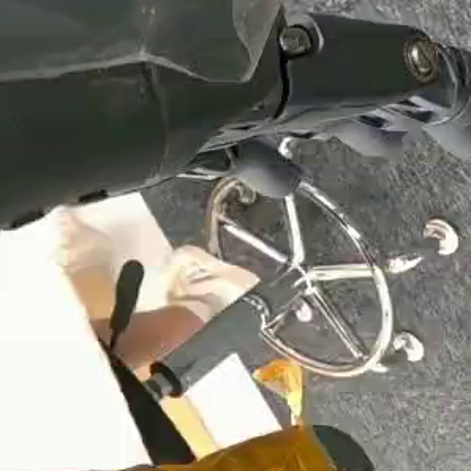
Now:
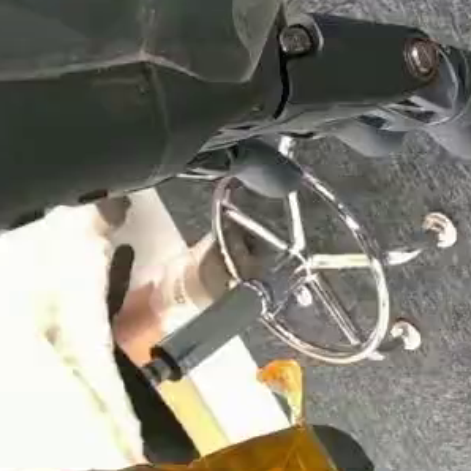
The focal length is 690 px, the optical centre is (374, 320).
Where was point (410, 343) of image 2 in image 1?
[413, 355]
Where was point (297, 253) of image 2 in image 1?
[297, 266]
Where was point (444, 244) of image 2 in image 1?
[446, 251]
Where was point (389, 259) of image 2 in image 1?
[391, 268]
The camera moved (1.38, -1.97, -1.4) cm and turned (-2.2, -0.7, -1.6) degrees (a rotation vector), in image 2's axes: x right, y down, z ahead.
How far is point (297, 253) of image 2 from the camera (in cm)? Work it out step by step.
Same point in image 1: (297, 266)
Lens distortion: small
With the camera's turn undone = (297, 266) rotated by (2.2, 0.7, 1.6) degrees = (307, 237)
Disparity in y = 237 - 253 = -16 px
Pixels from centre = 237 - 320 = -83 px
Depth = (focal length × move down - pixels from centre × move ahead) / disparity = (690 × (-1.97) - (-83) × (-1.4)) / (-16) = (-1359.3 - 116.2) / (-16) = -1475.5 / (-16) = 92.2 cm
